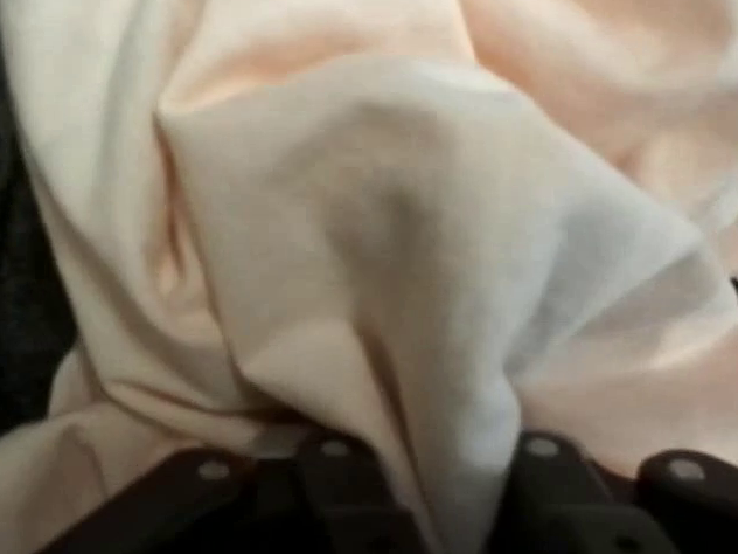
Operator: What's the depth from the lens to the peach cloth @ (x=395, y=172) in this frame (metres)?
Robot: ~0.133 m
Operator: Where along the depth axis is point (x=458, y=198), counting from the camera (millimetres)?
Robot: ~130 mm
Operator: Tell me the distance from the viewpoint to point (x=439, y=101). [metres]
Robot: ~0.132 m
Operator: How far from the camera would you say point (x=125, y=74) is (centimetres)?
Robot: ~13.9 cm
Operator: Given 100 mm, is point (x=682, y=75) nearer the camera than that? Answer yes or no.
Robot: No
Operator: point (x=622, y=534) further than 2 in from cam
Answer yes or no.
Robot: Yes
